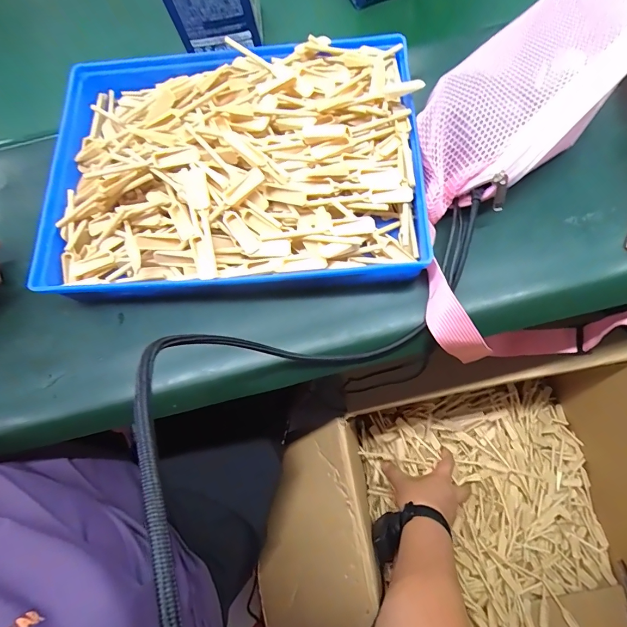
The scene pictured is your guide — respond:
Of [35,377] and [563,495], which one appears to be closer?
[35,377]

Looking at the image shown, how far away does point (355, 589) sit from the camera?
41.2 centimetres

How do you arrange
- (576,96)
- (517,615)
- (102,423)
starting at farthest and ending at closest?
(517,615)
(102,423)
(576,96)

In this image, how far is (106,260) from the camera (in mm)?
321

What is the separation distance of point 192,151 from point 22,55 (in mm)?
474

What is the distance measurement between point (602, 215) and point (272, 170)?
0.285 metres

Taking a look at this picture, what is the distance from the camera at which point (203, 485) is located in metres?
0.424

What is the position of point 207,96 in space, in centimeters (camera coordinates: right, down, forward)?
(-9.4, -19.5, 33.6)

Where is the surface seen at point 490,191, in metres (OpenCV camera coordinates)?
(0.143, -0.098, 0.288)

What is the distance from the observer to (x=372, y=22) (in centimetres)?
42.7

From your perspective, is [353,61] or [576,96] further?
[353,61]

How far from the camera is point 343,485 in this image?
17.46 inches

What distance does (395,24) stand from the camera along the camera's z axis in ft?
1.410

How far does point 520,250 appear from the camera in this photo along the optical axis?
0.309 metres

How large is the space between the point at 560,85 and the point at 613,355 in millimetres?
313

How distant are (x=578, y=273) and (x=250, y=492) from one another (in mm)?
414

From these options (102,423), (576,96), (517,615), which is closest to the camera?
(576,96)

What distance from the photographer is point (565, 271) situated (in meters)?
0.301

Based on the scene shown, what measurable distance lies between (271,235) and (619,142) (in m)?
0.334

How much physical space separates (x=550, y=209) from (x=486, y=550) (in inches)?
22.28

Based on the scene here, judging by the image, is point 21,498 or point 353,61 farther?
point 353,61

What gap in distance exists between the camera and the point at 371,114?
313 mm

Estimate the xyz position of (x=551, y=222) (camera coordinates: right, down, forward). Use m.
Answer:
(0.208, -0.079, 0.310)
